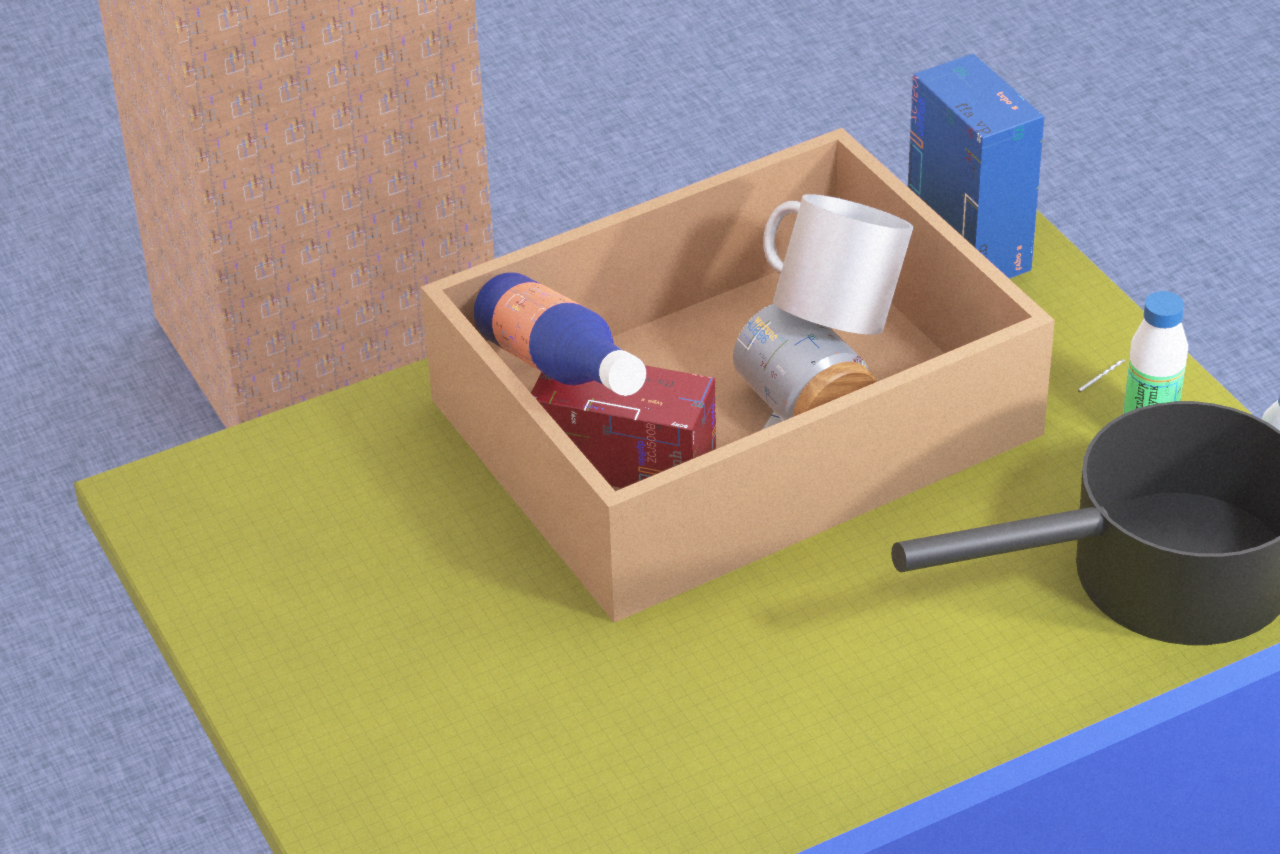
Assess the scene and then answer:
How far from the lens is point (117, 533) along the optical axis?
2262 mm

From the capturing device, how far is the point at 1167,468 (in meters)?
2.24

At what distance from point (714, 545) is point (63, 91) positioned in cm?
241.0

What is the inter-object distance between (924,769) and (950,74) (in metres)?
0.65

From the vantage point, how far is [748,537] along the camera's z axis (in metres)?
2.20

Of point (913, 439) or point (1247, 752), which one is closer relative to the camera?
point (1247, 752)

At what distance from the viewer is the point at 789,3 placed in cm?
445.7

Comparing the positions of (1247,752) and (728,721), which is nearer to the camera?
(1247,752)

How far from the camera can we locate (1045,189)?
408.9 centimetres

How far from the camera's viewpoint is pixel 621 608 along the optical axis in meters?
2.17

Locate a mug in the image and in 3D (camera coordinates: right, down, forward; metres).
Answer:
[838, 262], at (0.155, -0.128, 2.246)

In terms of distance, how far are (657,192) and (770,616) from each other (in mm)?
1990

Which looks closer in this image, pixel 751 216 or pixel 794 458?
pixel 794 458

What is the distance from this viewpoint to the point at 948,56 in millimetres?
4340

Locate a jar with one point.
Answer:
[796,362]

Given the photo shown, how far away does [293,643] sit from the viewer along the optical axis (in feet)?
7.11

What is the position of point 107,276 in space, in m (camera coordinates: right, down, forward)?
(-0.739, -0.209, 3.996)

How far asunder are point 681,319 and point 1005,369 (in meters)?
0.32

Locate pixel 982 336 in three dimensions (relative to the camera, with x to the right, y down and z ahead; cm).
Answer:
(27.6, -7.3, 232.5)
